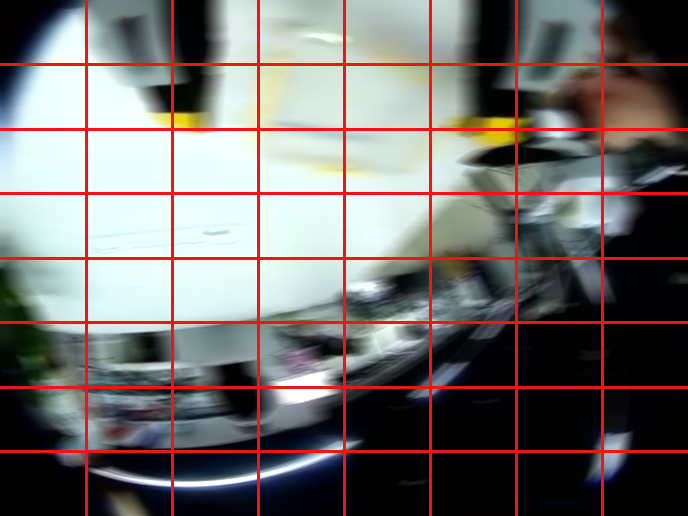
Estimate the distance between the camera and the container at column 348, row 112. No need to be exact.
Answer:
223 millimeters.
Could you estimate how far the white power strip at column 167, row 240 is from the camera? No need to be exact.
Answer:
273 millimeters.
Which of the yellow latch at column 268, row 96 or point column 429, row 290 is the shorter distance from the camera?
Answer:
The yellow latch at column 268, row 96.
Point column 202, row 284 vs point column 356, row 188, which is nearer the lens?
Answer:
Point column 356, row 188.
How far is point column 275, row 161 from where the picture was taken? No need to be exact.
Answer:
250 millimeters.
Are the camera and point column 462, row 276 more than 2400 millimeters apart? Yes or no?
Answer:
Yes.
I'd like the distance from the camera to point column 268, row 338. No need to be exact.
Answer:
834 millimeters.
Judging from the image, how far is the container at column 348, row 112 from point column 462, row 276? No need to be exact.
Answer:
5191 millimeters.
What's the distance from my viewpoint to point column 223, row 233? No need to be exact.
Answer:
322 millimeters.
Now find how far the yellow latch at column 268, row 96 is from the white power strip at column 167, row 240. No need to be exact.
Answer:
262 millimeters.
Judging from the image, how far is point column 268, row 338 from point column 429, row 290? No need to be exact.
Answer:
4533 millimeters.
